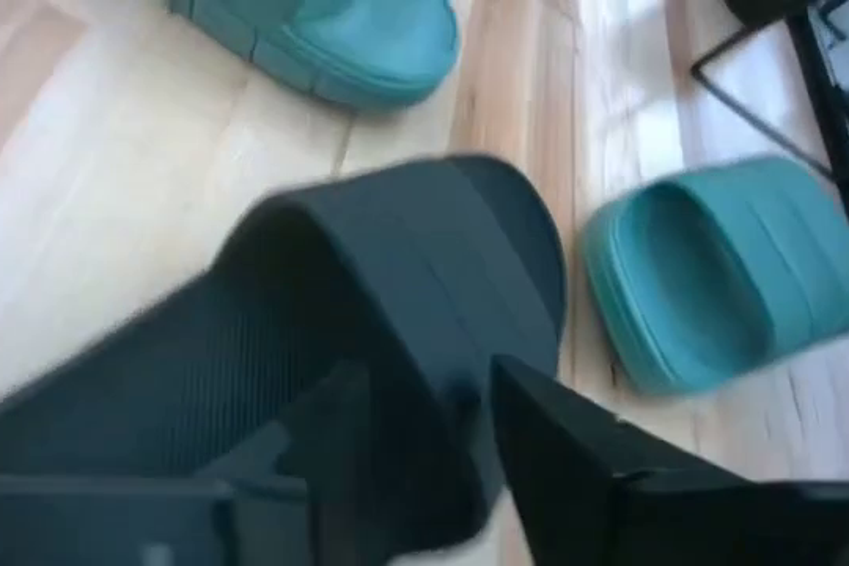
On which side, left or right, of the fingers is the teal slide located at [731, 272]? right
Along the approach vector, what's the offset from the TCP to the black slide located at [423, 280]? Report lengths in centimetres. 1.8 centimetres
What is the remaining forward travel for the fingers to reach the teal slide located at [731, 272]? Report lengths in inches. 4.5 inches
